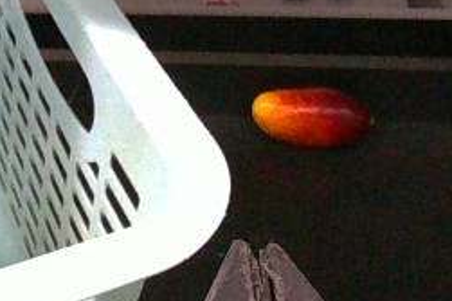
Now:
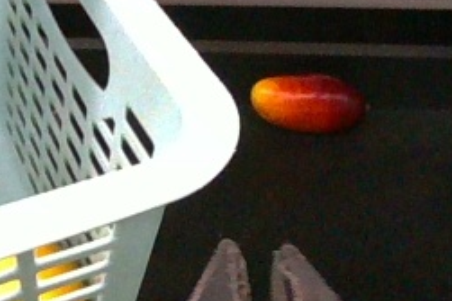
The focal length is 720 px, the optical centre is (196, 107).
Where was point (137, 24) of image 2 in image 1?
[124, 68]
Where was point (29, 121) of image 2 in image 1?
[12, 151]
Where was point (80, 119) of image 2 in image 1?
[63, 158]
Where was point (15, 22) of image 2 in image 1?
out of view
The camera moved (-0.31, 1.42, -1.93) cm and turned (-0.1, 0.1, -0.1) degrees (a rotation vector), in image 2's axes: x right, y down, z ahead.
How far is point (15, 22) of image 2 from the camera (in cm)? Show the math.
Match in image 1: out of view, so can't triangulate
Depth ≈ 41.6 cm
